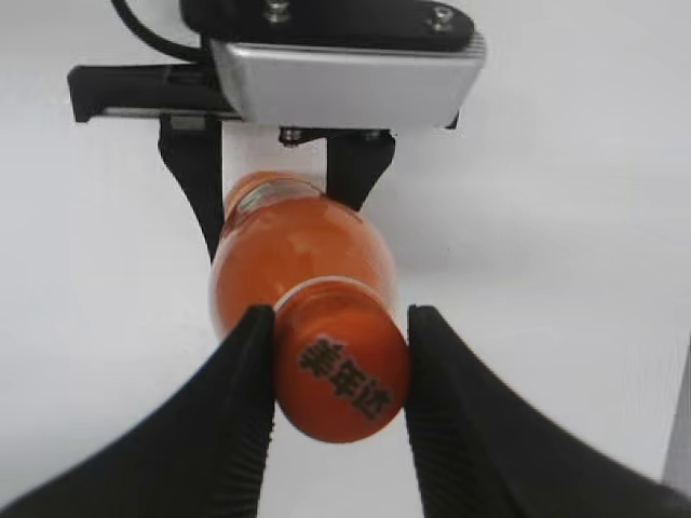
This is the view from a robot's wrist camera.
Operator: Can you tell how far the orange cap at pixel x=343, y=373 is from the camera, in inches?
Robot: approximately 4.1 inches
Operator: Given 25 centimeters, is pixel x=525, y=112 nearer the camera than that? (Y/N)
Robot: N
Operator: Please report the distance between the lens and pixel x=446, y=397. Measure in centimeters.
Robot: approximately 8.4 centimeters
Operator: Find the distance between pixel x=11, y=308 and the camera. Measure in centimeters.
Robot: approximately 31.1 centimeters
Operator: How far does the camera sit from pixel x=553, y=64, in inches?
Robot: approximately 14.6 inches
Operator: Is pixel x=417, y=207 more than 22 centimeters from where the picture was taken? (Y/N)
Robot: Y
